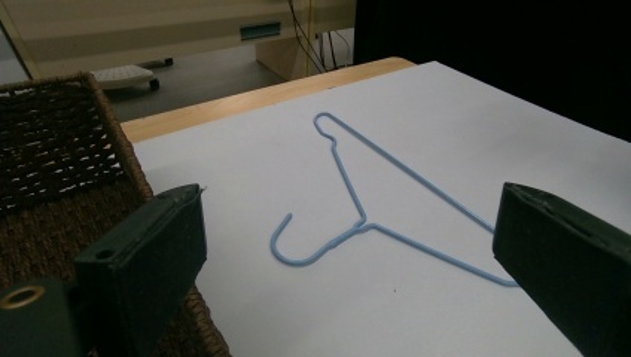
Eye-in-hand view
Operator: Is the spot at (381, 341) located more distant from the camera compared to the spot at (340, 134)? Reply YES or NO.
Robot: NO
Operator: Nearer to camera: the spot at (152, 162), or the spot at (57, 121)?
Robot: spot at (57, 121)
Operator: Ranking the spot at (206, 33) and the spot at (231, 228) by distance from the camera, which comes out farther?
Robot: spot at (206, 33)
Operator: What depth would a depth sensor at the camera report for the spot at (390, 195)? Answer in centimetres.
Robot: 36.5
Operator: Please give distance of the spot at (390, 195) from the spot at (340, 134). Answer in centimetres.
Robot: 12.9
